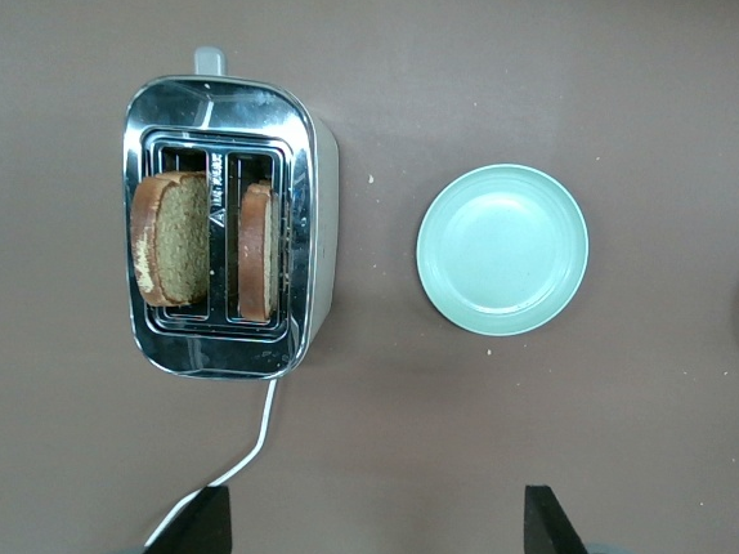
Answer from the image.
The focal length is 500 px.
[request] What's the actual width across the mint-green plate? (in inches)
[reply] About 7.7 in.
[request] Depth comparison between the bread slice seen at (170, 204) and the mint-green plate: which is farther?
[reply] The mint-green plate sits farther back.
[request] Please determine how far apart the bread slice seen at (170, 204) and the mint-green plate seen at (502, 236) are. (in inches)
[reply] Straight line: 14.1 in.
